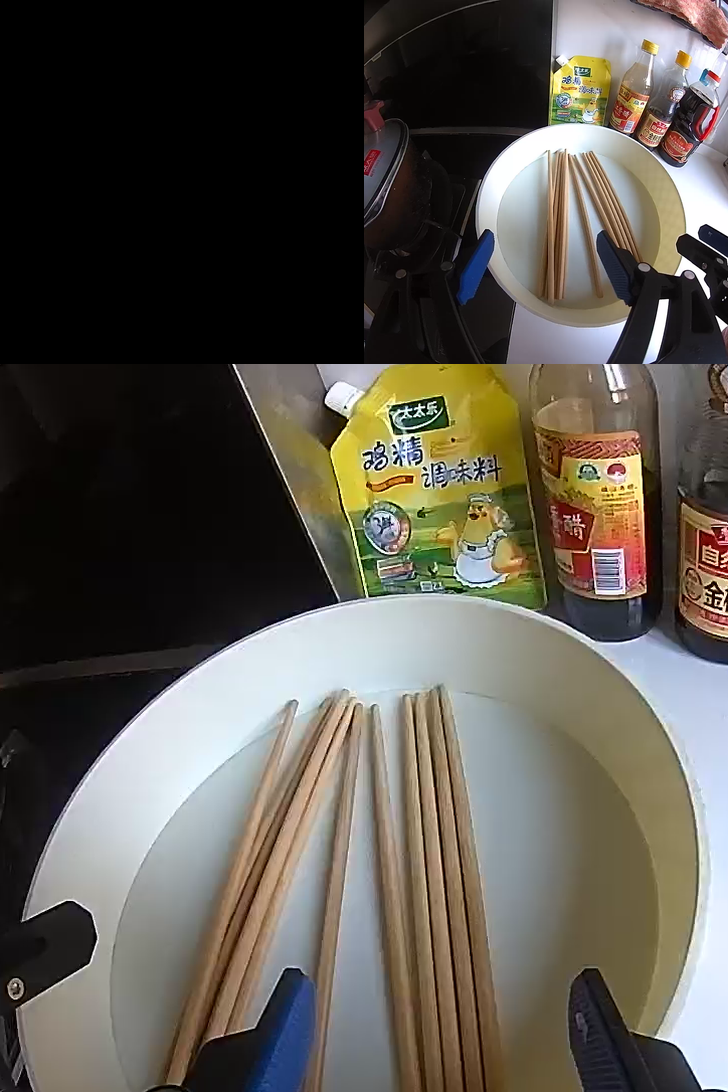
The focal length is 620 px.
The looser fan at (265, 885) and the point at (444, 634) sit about 5.8 inches from each other.
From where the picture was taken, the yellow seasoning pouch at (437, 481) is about 14.7 inches away.
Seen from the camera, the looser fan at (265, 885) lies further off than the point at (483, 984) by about 2.4 inches.
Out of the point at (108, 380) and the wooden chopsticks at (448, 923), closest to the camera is the wooden chopsticks at (448, 923).
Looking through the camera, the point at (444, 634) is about 12.1 inches away.
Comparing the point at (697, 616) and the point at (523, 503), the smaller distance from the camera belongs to the point at (697, 616).
